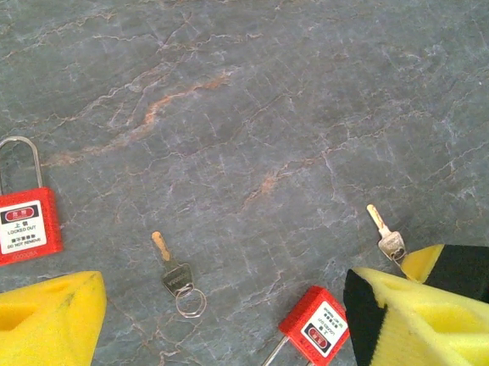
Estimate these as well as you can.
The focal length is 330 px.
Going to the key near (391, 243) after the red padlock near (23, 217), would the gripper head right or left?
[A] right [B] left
A
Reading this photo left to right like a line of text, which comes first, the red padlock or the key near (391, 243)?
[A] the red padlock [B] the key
A
